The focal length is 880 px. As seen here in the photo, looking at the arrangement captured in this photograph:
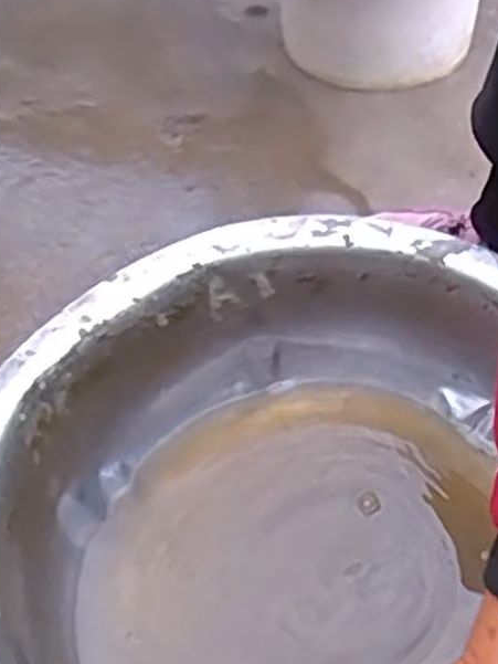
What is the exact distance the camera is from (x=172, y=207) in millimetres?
870

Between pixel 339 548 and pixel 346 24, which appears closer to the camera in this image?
pixel 339 548

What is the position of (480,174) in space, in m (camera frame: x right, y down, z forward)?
(0.234, -0.159, 0.866)

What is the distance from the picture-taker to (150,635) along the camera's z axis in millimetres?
599

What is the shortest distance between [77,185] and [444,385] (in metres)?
0.435

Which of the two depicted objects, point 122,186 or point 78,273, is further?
point 122,186

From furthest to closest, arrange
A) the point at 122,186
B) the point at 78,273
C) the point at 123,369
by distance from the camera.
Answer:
the point at 122,186, the point at 78,273, the point at 123,369

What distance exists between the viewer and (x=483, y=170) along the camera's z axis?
86.5 centimetres

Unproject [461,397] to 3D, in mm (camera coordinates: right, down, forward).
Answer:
(163, 50, 661)

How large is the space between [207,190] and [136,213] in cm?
7.3

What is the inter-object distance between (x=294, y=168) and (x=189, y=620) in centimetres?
47.7

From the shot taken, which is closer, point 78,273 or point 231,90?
point 78,273

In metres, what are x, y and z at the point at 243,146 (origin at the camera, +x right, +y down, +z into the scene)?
(-0.004, -0.194, 0.926)

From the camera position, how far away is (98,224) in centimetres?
85.7

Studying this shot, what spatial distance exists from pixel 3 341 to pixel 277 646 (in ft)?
1.141

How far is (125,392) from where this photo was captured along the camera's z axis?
63.3 centimetres

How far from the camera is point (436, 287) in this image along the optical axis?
2.055ft

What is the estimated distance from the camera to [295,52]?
99.8 cm

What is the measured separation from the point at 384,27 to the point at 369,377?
398 millimetres

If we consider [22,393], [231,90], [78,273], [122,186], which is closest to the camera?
[22,393]

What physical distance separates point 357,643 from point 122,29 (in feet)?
2.579

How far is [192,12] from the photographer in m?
1.091

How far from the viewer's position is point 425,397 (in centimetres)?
67.2
